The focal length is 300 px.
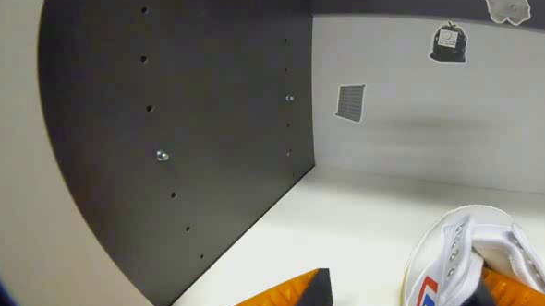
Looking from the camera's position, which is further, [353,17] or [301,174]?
[301,174]

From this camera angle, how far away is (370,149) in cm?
35.3

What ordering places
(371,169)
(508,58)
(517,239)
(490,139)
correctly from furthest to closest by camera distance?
1. (371,169)
2. (490,139)
3. (508,58)
4. (517,239)

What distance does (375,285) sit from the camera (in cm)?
18.9

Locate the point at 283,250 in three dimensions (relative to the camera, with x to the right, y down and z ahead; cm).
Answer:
(0.4, 9.5, 24.6)

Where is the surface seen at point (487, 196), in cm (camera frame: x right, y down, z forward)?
(23.7, 6.2, 26.6)

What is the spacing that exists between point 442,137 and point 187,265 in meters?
0.30

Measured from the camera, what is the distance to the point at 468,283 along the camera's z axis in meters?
0.10

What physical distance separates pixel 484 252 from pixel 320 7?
323 millimetres

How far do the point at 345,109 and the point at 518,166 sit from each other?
0.23 m

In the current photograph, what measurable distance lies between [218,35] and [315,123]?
0.689ft

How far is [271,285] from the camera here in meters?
0.21

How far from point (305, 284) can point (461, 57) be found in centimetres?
27.4

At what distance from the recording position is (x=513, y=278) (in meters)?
0.09

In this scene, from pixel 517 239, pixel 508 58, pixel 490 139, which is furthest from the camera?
pixel 490 139

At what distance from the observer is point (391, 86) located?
30.0cm

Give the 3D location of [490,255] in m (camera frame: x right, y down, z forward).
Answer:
(0.100, 0.062, 0.108)

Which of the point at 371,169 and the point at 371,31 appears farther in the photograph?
the point at 371,169

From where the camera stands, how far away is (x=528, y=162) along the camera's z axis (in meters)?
0.24

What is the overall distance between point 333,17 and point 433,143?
20.5cm

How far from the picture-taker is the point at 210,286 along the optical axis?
0.694ft

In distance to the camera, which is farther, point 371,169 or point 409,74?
point 371,169

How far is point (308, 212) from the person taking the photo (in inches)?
11.75
